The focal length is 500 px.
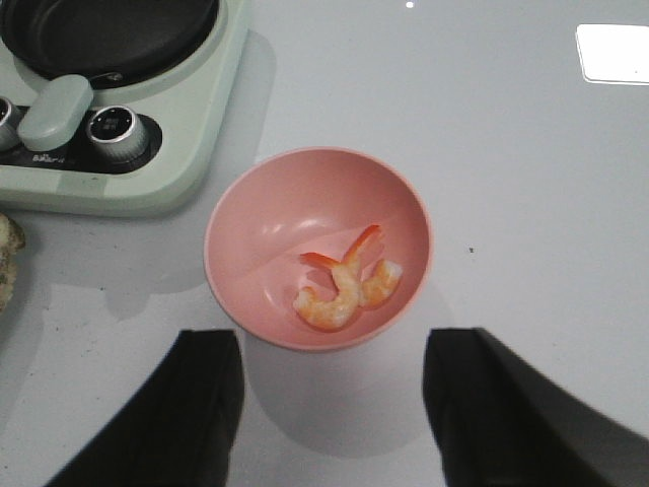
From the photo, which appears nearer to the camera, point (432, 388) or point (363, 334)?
point (432, 388)

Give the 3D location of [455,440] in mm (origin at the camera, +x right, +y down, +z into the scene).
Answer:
(24, 37, 90)

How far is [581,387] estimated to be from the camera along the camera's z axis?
0.998 feet

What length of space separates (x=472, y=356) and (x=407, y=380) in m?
0.222

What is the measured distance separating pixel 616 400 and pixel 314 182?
22.7 centimetres

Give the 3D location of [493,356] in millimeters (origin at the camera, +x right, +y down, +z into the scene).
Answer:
(34, 24, 98)

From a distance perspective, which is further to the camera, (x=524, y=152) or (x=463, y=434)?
(x=524, y=152)

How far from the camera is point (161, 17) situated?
0.396 metres

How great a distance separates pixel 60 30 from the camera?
395 mm

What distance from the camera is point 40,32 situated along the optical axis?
393 mm

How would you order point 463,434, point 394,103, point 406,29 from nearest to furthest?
point 463,434 → point 394,103 → point 406,29

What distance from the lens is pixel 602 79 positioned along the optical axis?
1.389 feet

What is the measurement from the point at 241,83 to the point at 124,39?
0.099 m

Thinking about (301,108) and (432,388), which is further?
(301,108)

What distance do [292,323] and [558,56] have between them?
1.083 feet

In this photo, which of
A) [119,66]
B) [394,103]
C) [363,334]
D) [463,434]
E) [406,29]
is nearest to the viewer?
[463,434]

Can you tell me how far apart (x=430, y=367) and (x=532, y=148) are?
330 millimetres

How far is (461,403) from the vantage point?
89 millimetres

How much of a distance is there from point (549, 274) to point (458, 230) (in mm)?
65

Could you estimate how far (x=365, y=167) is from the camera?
32.5 centimetres

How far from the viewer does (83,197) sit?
318mm

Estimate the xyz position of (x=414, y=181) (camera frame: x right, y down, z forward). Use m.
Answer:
(0.071, -0.039, 0.383)

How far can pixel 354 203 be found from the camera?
34.2 centimetres
